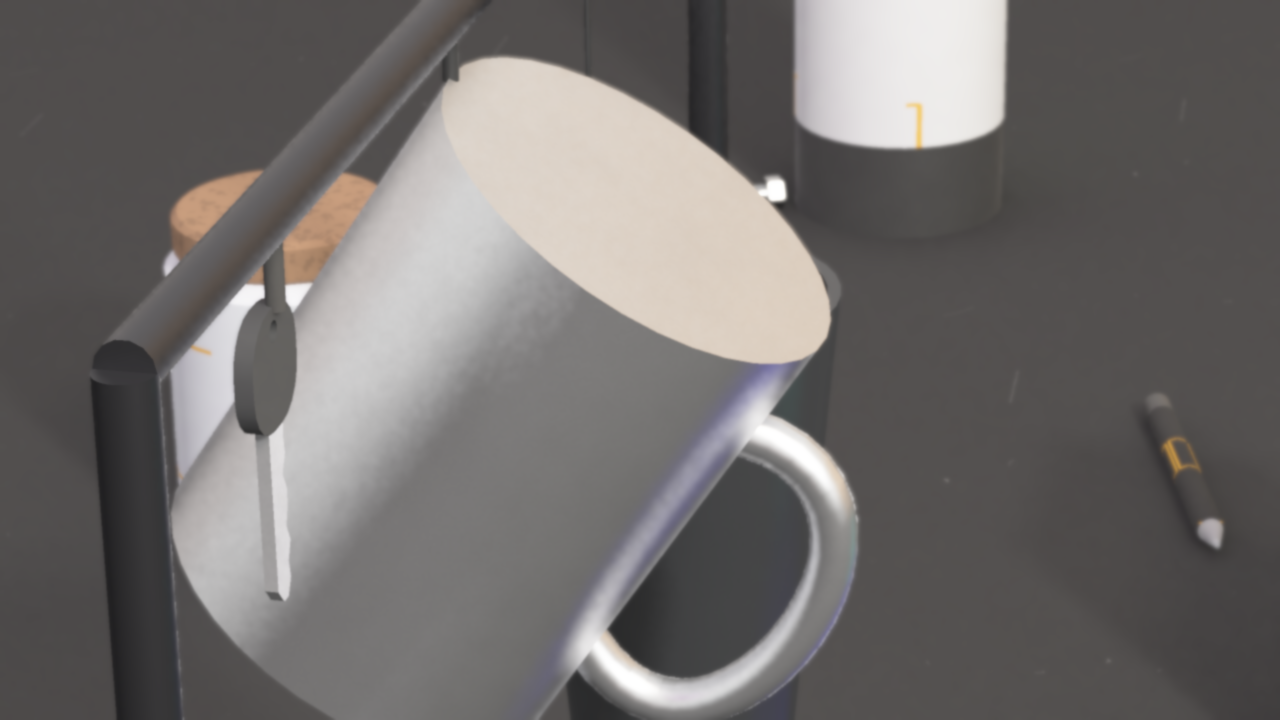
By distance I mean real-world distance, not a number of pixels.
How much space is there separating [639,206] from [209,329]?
0.528 m

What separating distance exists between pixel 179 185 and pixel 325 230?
420mm

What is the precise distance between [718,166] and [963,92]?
0.800 meters

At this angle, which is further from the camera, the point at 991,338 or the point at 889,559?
the point at 991,338

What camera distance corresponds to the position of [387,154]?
167.9cm

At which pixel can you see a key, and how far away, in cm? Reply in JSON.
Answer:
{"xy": [264, 418], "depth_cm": 63.4}

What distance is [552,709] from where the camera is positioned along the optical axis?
3.930 feet

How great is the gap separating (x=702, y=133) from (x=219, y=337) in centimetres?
31.2

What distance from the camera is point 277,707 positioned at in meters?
1.202

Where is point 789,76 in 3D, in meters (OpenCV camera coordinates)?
(0.070, -0.133, 1.770)

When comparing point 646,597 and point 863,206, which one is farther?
point 863,206

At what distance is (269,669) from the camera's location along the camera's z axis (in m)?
0.741

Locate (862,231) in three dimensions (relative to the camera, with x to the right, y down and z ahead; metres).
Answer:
(0.093, -0.054, 1.578)

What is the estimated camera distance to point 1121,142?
1680 mm

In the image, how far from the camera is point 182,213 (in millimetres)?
1255

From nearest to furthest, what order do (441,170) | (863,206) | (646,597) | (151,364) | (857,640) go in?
(151,364)
(441,170)
(646,597)
(857,640)
(863,206)

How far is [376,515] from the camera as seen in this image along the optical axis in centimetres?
72.3

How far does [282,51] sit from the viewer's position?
181.6 centimetres
